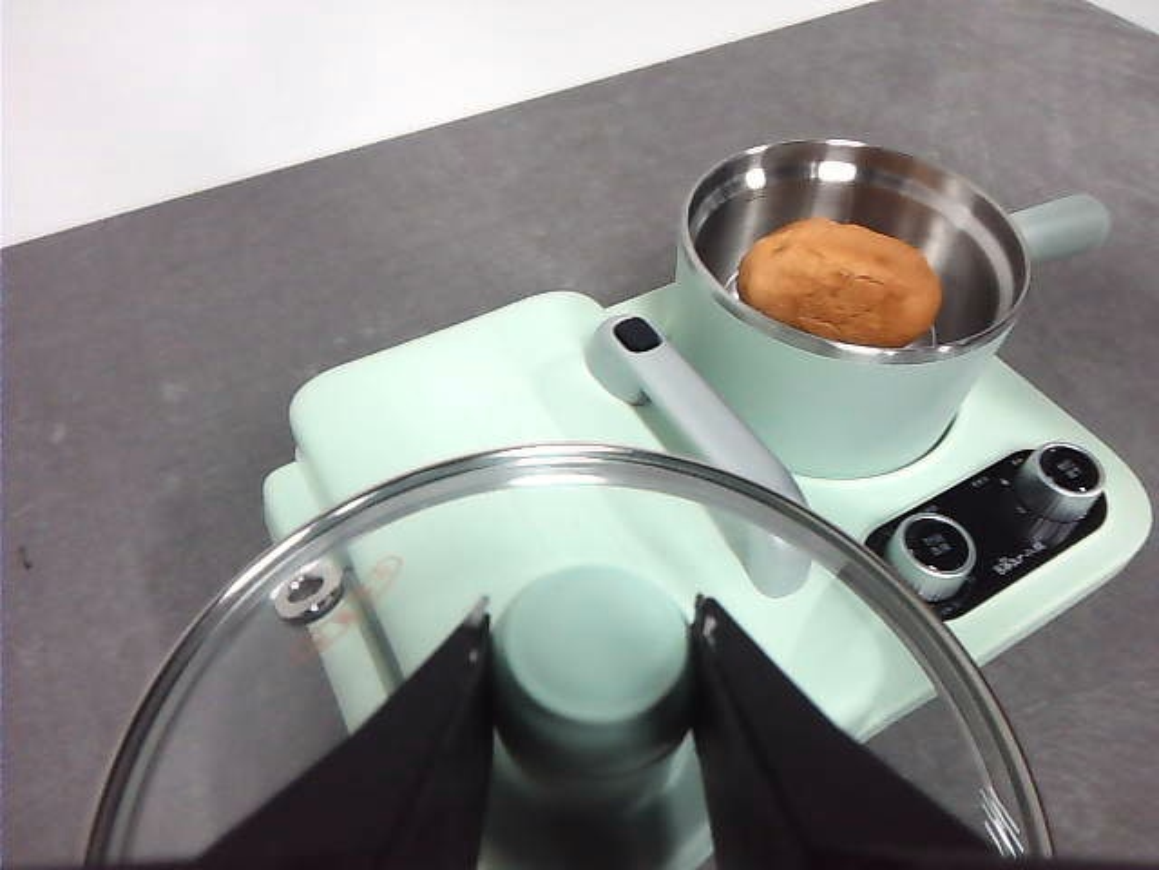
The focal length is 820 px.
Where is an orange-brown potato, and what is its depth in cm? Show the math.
Position in the image: (837, 285)
Endpoints: (748, 250), (937, 313)
Apparent size = √((937 - 748)² + (313 - 250)²) = 199 px
Physical size ≈ 8.9 cm
Depth = focal length · physical size / apparent size = 820 · 8.9 / 199 = 36.7 cm
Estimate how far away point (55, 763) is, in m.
0.36
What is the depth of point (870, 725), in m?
0.24
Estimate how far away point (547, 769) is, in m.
0.10
